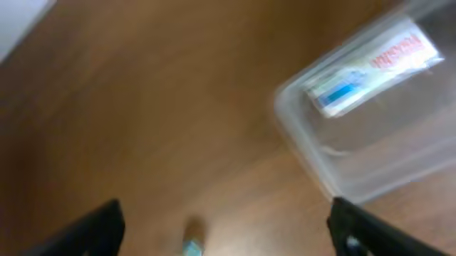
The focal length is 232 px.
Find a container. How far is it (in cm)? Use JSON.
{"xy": [313, 160], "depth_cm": 32.8}
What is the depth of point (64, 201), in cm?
47.2
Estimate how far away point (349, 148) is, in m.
0.31
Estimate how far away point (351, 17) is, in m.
0.29
